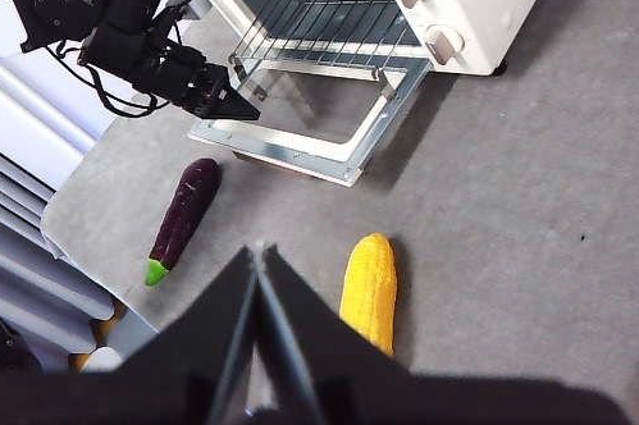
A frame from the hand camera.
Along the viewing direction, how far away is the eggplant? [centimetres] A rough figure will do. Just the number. 68
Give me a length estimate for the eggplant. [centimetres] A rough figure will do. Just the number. 17
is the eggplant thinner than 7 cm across Yes
